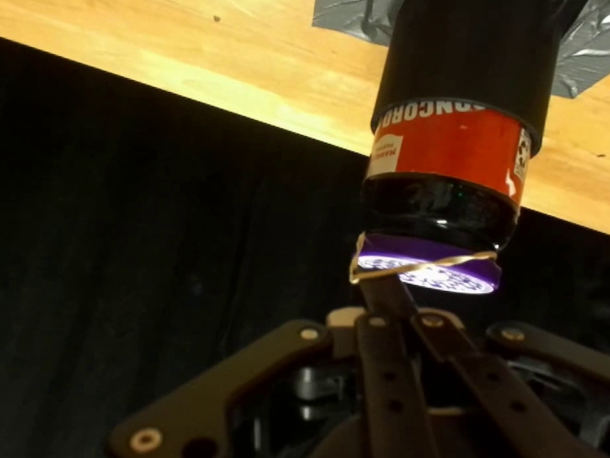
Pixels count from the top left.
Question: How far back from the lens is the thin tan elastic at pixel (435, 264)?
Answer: I'd say 20.1 centimetres.

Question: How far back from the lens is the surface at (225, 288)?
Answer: I'd say 71.3 centimetres.

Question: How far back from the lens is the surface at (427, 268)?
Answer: I'd say 20.3 centimetres.

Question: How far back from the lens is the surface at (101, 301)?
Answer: I'd say 65.7 centimetres.

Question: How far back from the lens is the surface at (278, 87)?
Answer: I'd say 39.0 centimetres.

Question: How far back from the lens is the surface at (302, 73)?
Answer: I'd say 35.8 centimetres.

